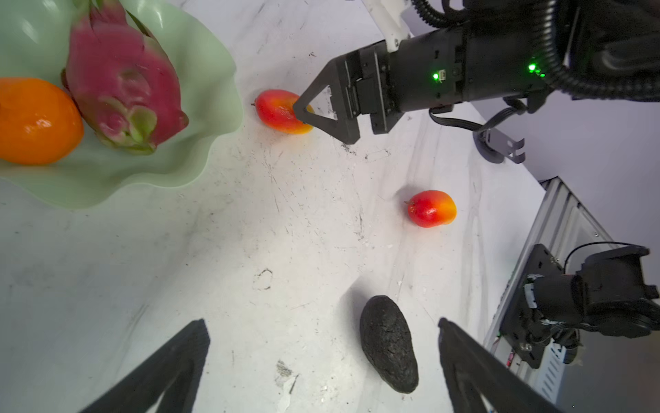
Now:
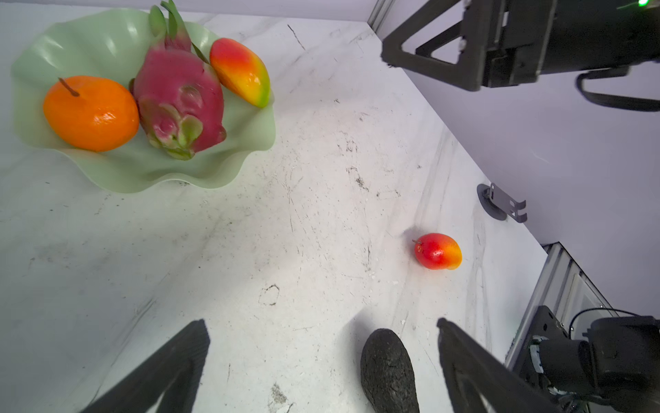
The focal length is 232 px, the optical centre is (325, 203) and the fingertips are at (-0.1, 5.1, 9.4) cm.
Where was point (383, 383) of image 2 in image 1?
[380, 347]
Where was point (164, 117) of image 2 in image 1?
[108, 112]
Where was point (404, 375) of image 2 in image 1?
[401, 338]
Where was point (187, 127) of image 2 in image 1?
[138, 120]
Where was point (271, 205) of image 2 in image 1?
[253, 188]
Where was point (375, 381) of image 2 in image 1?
[373, 346]
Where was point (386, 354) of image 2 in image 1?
[382, 321]
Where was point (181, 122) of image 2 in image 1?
[129, 115]
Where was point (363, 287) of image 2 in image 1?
[358, 256]
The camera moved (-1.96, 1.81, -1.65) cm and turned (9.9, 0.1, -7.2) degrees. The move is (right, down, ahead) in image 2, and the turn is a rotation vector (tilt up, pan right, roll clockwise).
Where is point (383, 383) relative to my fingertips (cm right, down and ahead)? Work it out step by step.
Match in image 1: (380, 347)
Lens distortion: small
Corrected for the turn = (380, 347) rotated by (-9.9, -0.1, 7.2) degrees = (363, 417)
Shift in y = 417 - 383 = 34 px
Pixels from centre = 417 - 203 = 214 px
Depth = (focal length * move down - pixels from centre * move ahead) / shift = (232 * 1.81 - 214 * (-1.65)) / 34 = (419.92 - (-353.1)) / 34 = 773.02 / 34 = 22.7 cm
Right of the camera ~ 5.7 cm
Down from the camera ~ 16.5 cm
From the fingertips = (right, down, depth) - fingertips = (5.7, 16.5, 22.7) - (-0.1, 5.1, 9.4) = (5.8, 11.4, 13.3) cm
Would the fingertips close on that exact spot? no
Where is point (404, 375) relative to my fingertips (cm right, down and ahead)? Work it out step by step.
Match in image 1: (401, 338)
Lens distortion: small
Corrected for the turn = (401, 338) rotated by (-9.9, -0.1, 7.2) degrees = (388, 408)
Shift in y = 408 - 375 = 33 px
Pixels from centre = 408 - 203 = 205 px
Depth = (focal length * move down - pixels from centre * move ahead) / shift = (232 * 1.81 - 205 * (-1.65)) / 33 = (419.92 - (-338.25)) / 33 = 758.17 / 33 = 23.0 cm
Right of the camera ~ 7.9 cm
Down from the camera ~ 16.0 cm
From the fingertips = (right, down, depth) - fingertips = (7.9, 16.0, 23.0) - (-0.1, 5.1, 9.4) = (8.0, 10.9, 13.6) cm
Would the fingertips close on that exact spot? no
